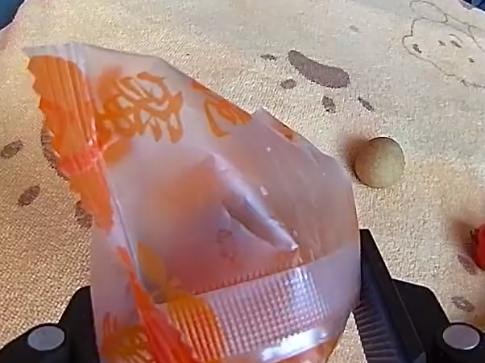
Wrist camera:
Would a small pan to the right move the small tan round fruit seen at 380,163 closer to the edge of the picture?
=> No
If arms enter from the left and right edges of the photo and the nearer arm always does the grasp, should the right arm take the small tan round fruit seen at 380,163?
=> Yes
